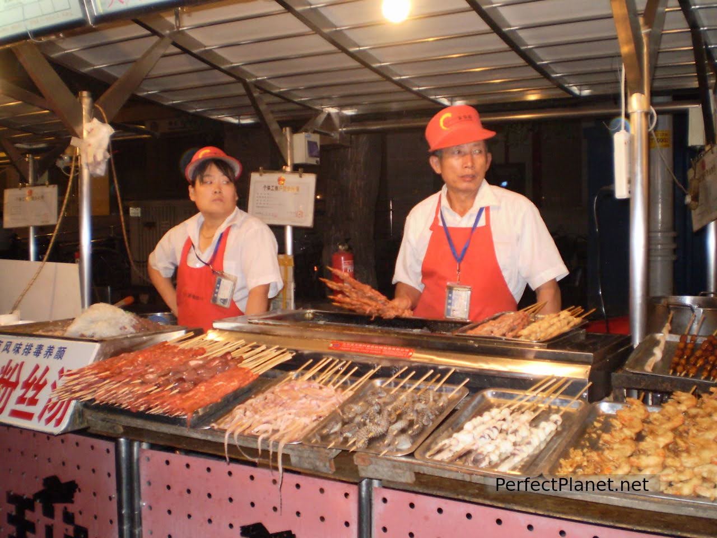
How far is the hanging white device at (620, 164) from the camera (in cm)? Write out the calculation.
Opposite edges: (621, 129), (621, 199)
Physical span ≈ 34.6 cm
Span in the image = 199 − 129 = 70 px
Focal length ≈ 620 px
Depth = focal length × physical span / span in the image = 620 × 34.6 / 70 = 306.5 cm
